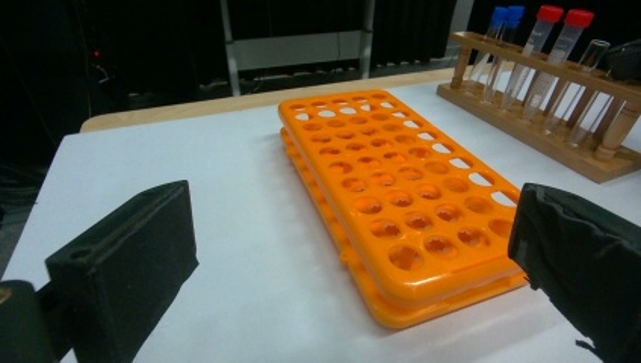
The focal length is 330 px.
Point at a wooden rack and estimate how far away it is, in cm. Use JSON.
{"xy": [602, 159], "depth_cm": 31.6}
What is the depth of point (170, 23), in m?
1.449
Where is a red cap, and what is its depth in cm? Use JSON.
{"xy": [579, 18], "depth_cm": 31.0}
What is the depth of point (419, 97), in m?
0.475
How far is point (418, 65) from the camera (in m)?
2.572
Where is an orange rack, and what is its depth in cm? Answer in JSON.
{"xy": [414, 203], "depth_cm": 21.1}
